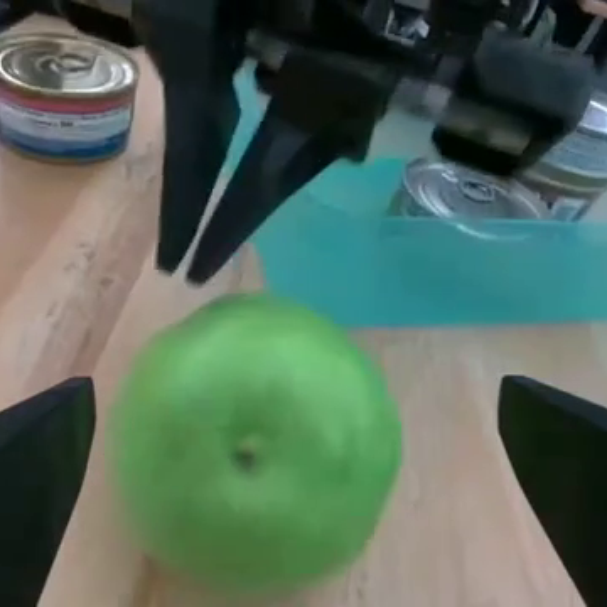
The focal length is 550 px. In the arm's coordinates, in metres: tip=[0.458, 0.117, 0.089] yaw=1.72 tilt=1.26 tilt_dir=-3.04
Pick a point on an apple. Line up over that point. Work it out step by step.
Apple: at (253, 442)
Spot straight below the gripper: (279, 450)
Error right in the image: about -0.006 m
Error up in the image: about 0.002 m
Image right, in the arm's axes = (cos(yaw), sin(yaw)) = (cos(1.72), sin(1.72)) = (-0.149, 0.989)
Image up, in the arm's axes = (-sin(yaw), cos(yaw)) = (-0.989, -0.149)
Move = error right * image right + error up * image up = -0.006 * (-0.149, 0.989) + 0.002 * (-0.989, -0.149) = (-0.001, -0.006) m
New position = tip + move = (0.458, 0.117) + (-0.001, -0.006) = (0.457, 0.111) m
Distance to move = sqrt((-0.001)^2 + (-0.006)^2) = 0.006 m
Already lined up (within 0.02 m)? 0.006 < 0.02, so yes
